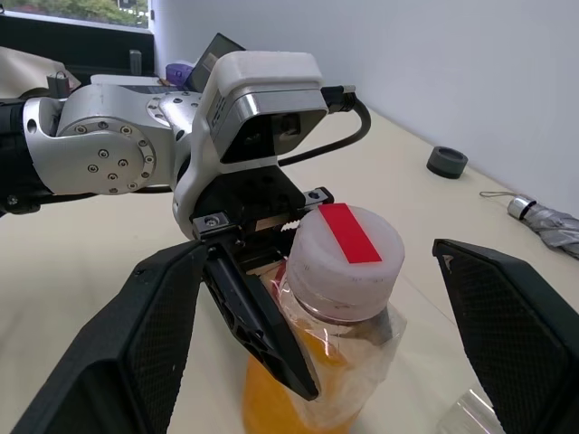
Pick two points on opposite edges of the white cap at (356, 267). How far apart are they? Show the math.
True span ≈ 3.8 cm
Edges: (293, 246), (395, 280)
Span in the image = √((395 − 293)² + (280 − 246)²) = 108 px
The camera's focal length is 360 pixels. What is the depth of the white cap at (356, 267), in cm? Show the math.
Depth = focal length × true span ÷ span in the image = 360 × 3.8 ÷ 108 = 12.7 cm
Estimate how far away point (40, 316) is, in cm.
26.8
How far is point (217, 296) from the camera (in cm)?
15.7
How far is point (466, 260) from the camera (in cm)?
8.7
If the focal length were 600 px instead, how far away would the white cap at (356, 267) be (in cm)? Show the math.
Depth = focal length × true span ÷ span in the image = 600 × 3.8 ÷ 108 = 21.1 cm
